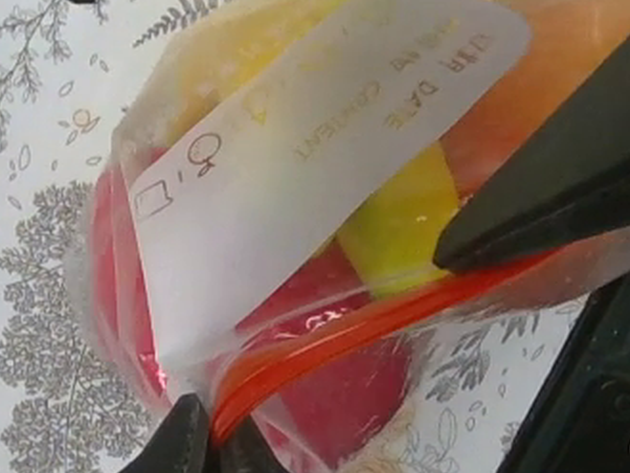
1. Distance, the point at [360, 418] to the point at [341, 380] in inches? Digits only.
0.5
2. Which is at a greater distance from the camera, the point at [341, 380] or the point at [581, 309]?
point at [581, 309]
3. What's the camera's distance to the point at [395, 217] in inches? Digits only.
6.4
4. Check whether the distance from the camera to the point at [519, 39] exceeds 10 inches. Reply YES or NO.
NO.
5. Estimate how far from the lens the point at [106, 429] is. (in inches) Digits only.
13.7
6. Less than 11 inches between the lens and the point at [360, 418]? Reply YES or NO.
YES.
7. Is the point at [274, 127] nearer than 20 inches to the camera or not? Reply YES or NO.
YES.
